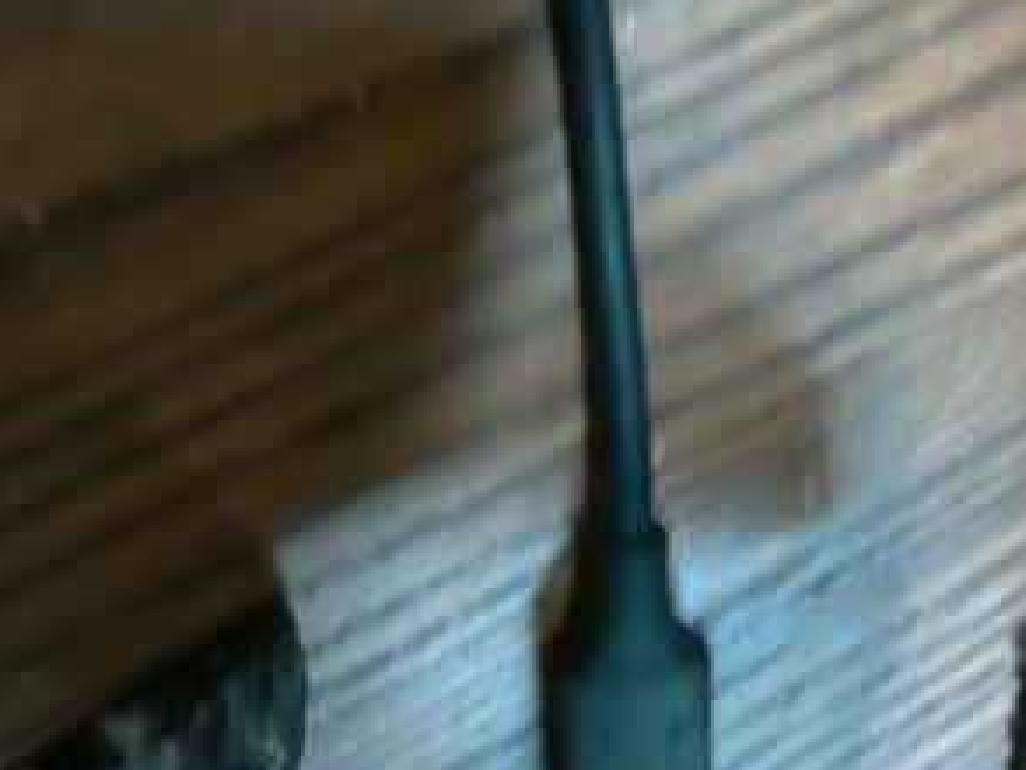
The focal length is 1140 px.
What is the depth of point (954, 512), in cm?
11.6
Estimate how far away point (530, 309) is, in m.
0.095
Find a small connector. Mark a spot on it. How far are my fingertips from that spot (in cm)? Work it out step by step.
Where the fingertips would meet: at (658, 670), depth ≈ 9.5 cm
Small connector: at (621, 656), depth ≈ 10.3 cm
Ahead = object depth - fingertip depth = 10.3 - 9.5 = 0.8 cm
Right of the fingertips ≈ -0.3 cm
Down from the fingertips ≈ 0.1 cm
Straight-line distance = √(ahead² + right² + down²) = √(0.8² + (-0.3)² + 0.1²) = 0.9 cm
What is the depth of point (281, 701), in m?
0.093
